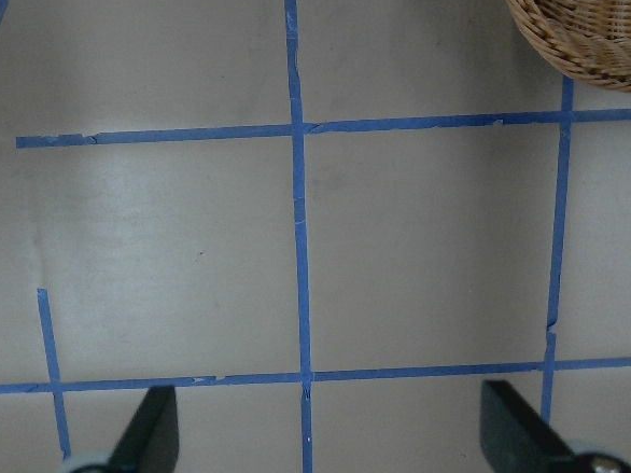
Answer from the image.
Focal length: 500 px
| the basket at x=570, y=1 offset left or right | 218 millimeters to the right. |
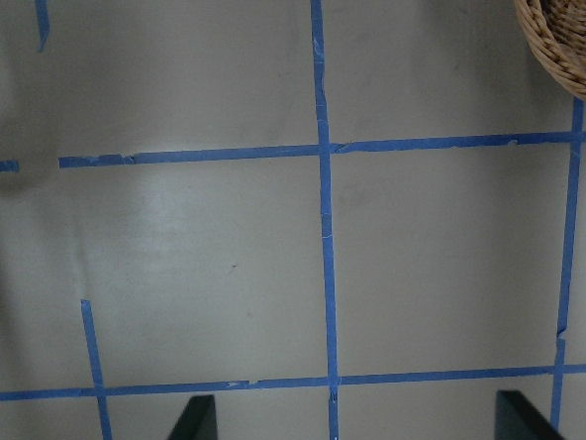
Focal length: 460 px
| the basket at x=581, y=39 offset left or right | 216 millimeters to the right. |
